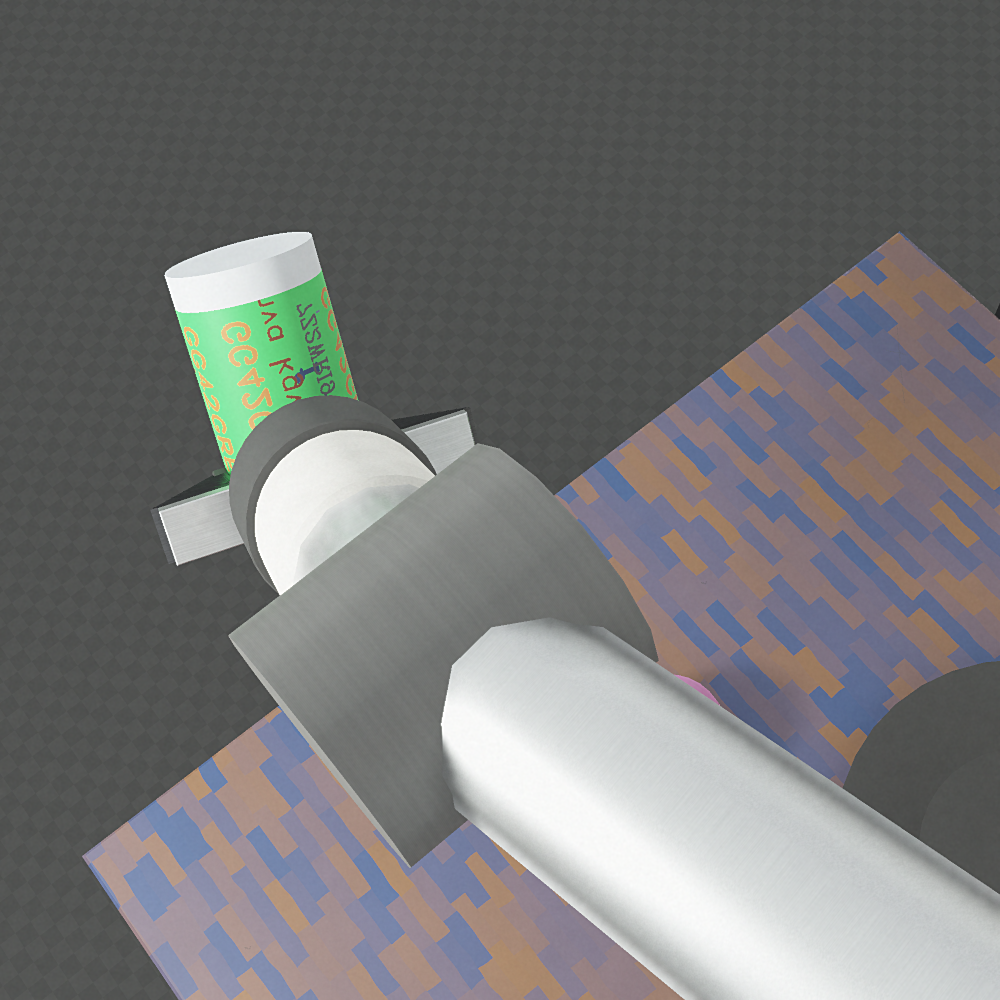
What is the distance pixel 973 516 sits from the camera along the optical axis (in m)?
0.981

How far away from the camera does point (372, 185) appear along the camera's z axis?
1.867 meters

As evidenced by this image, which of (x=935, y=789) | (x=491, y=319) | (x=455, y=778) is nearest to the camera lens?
(x=455, y=778)

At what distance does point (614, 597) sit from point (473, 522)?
0.145 ft

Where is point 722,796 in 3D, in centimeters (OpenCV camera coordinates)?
(5.3, 7.1, 37.0)

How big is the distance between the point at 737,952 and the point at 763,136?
162.0cm

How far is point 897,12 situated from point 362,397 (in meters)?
0.835

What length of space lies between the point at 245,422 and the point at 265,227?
1253 mm

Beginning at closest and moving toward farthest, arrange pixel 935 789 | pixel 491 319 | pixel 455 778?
1. pixel 455 778
2. pixel 935 789
3. pixel 491 319

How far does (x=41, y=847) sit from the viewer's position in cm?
156.1

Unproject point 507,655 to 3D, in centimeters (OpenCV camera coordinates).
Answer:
(0.2, 4.1, 41.0)

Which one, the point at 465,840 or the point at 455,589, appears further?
the point at 465,840

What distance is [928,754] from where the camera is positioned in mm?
911

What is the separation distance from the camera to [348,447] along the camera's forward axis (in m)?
0.549

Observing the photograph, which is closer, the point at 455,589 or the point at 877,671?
the point at 455,589

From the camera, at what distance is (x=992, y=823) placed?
2.944ft

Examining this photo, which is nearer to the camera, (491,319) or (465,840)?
(465,840)

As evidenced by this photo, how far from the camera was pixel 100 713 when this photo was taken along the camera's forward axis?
1.615 meters

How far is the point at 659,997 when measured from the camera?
874 millimetres

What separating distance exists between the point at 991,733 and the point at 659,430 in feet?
0.929

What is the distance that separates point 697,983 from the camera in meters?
0.365

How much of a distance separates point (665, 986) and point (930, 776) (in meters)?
0.199

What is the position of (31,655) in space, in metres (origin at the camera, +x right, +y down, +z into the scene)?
(-0.502, 0.167, 1.647)
